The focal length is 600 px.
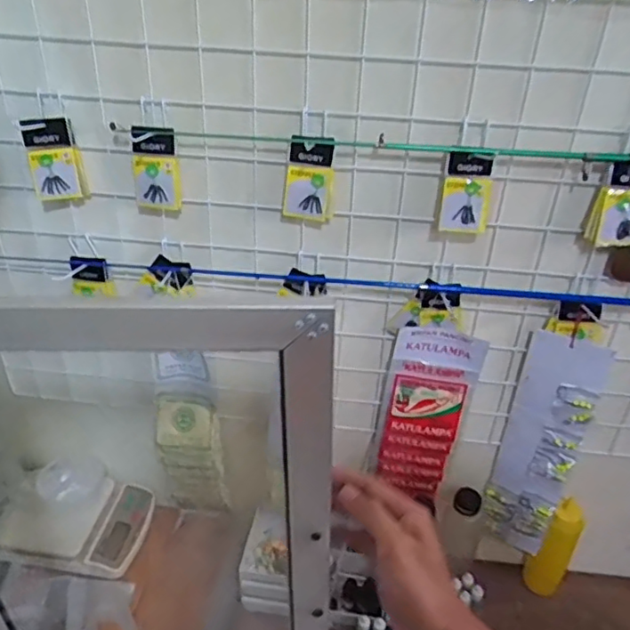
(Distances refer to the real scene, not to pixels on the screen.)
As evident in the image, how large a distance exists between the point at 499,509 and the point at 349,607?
0.911 ft

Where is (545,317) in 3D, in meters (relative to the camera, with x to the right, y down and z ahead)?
(0.286, 0.003, 0.752)

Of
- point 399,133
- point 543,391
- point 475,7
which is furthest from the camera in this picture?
point 543,391

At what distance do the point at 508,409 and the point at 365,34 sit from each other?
521 mm

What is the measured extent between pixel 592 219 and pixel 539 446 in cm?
32.9

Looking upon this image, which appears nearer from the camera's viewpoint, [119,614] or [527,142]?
[527,142]

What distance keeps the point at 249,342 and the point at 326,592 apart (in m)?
0.75

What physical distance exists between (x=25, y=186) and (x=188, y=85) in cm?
25.2

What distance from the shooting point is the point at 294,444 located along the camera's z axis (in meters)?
0.38

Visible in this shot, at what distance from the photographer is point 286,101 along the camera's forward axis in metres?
0.66

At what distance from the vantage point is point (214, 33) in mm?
628

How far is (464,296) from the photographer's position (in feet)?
2.44

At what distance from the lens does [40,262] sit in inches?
31.12

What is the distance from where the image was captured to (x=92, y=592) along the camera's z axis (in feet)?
2.76

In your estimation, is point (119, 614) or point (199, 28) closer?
point (199, 28)

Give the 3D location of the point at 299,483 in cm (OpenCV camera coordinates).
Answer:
(-1.0, 11.3, 40.3)

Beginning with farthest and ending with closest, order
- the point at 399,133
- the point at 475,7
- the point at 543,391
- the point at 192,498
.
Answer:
the point at 192,498, the point at 543,391, the point at 399,133, the point at 475,7

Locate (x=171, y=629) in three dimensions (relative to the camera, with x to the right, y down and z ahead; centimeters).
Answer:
(-19.9, 43.6, 83.7)

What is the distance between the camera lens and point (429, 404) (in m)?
0.82

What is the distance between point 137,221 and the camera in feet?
2.48

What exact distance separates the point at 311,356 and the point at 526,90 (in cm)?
43.8

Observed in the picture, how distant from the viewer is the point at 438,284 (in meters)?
0.74

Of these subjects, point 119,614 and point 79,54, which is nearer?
point 79,54
